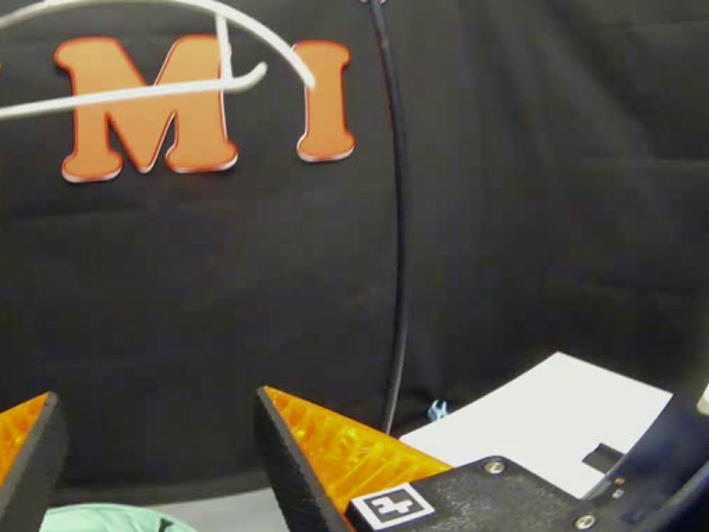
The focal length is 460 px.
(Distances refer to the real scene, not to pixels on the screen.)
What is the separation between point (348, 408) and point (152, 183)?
953 millimetres

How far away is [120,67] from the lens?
0.71 m

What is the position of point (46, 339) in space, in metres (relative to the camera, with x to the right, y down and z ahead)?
(-0.611, 0.199, 0.755)

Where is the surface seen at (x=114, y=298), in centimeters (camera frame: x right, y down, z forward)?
(-47.9, 8.8, 81.6)

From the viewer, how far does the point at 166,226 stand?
2.755 feet

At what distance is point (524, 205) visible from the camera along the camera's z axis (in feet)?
4.47

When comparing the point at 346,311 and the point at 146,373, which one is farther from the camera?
the point at 346,311

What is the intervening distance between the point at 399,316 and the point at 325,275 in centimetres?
51.4

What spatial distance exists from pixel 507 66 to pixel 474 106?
202 mm

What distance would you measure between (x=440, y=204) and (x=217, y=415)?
91.6cm

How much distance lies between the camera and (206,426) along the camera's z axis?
1065 mm

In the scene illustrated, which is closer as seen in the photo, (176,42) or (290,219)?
(176,42)

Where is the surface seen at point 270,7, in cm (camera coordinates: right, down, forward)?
(-14.1, -68.7, 89.3)

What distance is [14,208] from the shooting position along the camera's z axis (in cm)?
65.2

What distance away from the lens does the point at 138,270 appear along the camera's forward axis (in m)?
0.83

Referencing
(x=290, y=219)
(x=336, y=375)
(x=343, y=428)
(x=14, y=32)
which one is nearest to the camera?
(x=343, y=428)

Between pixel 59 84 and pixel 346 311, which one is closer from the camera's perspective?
pixel 59 84

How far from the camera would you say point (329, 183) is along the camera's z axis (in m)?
1.07

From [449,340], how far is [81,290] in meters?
1.16

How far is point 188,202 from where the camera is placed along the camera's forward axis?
0.86m

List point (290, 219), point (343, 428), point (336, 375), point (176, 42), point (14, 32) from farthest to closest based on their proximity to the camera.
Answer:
point (336, 375), point (290, 219), point (176, 42), point (14, 32), point (343, 428)

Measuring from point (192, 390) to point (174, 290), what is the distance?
30.8 cm

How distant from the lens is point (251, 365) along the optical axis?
1.07 m
